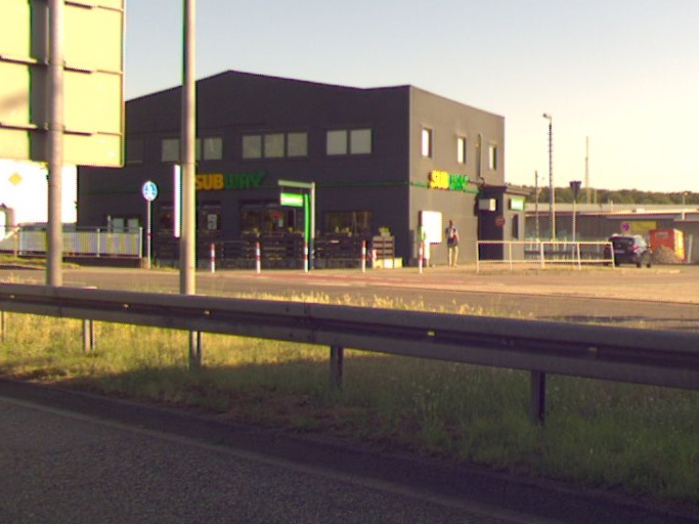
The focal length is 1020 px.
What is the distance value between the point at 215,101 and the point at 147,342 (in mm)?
35916

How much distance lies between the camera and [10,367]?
1014 cm

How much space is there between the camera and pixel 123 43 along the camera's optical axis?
17.4m

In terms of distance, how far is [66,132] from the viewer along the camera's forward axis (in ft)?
54.8

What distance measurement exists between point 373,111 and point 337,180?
328 centimetres

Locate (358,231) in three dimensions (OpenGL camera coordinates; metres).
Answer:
(0.53, 1.38, -48.33)

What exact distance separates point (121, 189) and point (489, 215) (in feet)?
56.6

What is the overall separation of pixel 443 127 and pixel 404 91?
3.53m

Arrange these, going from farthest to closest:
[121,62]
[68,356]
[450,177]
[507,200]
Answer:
[507,200] → [450,177] → [121,62] → [68,356]

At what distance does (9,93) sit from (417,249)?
26849mm

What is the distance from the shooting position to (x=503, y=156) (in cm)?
5082

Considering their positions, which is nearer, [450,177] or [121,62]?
[121,62]

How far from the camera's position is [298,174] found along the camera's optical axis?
4472cm

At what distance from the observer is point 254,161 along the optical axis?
46.2 m

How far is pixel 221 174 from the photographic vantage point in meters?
47.1

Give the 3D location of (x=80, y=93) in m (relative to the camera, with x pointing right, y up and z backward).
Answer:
(-4.15, 2.60, -16.86)

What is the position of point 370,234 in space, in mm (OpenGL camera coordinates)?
(1074, 1203, -46917)

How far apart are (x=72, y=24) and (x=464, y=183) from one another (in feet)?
103

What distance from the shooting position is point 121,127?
56.9 ft

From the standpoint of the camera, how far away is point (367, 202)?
141 ft

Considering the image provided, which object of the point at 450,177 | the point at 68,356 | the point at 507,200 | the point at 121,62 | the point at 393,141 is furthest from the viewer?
the point at 507,200

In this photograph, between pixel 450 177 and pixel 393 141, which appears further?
pixel 450 177

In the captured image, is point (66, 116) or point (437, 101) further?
point (437, 101)
